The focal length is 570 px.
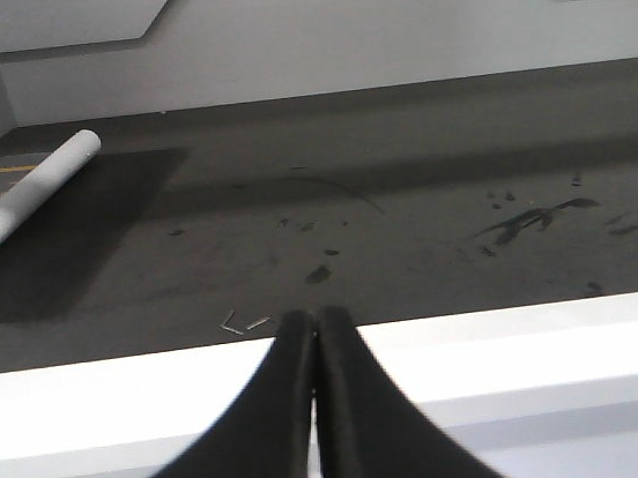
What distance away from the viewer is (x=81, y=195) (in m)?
0.65

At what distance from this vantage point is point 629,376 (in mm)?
308

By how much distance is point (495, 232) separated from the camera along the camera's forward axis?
48.2 cm

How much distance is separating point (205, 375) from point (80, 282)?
20.2cm

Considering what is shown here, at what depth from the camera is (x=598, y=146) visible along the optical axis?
641 mm

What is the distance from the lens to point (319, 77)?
0.99 m

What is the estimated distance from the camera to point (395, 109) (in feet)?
2.83

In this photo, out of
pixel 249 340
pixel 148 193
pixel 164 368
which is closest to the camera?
pixel 164 368

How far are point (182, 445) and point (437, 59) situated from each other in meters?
0.86

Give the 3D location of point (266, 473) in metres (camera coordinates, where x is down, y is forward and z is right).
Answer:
(0.026, 0.064, -0.006)

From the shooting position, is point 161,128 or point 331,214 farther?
point 161,128

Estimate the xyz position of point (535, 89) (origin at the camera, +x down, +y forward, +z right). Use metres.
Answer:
(-0.236, 0.884, 0.341)

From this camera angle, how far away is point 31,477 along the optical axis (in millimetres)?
304

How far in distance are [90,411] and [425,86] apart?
815mm

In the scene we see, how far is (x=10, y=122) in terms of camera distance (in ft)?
3.17

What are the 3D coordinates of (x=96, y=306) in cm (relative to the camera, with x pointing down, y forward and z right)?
(5.1, 43.3, -16.9)

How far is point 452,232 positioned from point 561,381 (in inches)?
7.87

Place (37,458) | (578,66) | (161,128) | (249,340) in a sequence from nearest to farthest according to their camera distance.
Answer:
(37,458), (249,340), (161,128), (578,66)

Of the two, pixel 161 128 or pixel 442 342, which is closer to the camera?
pixel 442 342

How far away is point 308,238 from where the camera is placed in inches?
19.74

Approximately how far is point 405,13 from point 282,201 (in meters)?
0.54

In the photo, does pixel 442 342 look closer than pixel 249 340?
Yes
